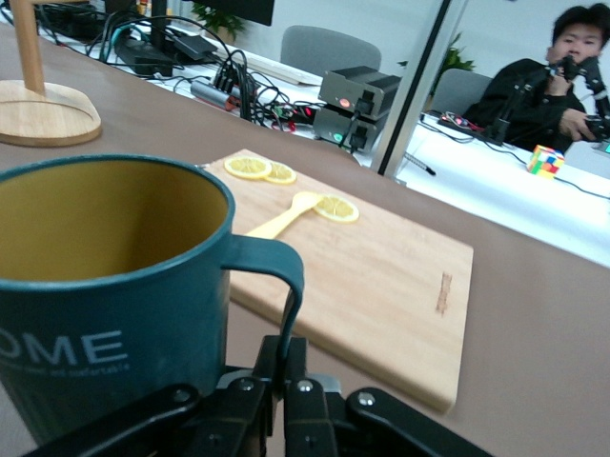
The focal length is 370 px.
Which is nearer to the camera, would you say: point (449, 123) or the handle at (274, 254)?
The handle at (274, 254).

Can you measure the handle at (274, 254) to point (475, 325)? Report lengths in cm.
30.3 cm.

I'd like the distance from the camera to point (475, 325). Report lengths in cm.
35.3 cm.

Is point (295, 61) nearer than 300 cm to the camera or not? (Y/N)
Y.

